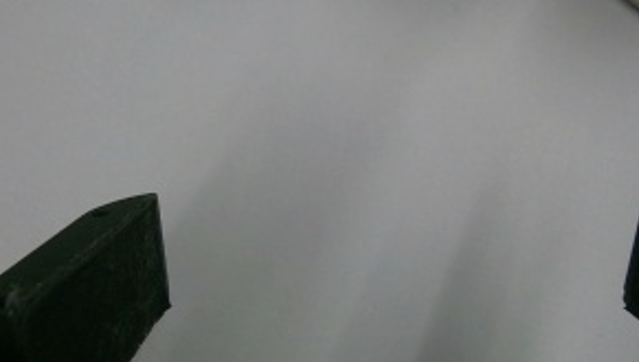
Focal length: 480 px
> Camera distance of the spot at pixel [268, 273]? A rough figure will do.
0.16 metres, roughly.
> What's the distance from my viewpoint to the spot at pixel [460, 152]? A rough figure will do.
0.18 metres, roughly.
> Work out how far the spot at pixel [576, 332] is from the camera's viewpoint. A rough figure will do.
The spot at pixel [576, 332] sits about 0.15 metres away.
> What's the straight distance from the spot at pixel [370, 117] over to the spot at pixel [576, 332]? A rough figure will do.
Around 0.11 metres.
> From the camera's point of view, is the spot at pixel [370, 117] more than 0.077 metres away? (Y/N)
Y
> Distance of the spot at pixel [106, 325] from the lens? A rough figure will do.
Around 0.07 metres.
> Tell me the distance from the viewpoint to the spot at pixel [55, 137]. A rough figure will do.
Estimated at 0.19 metres.
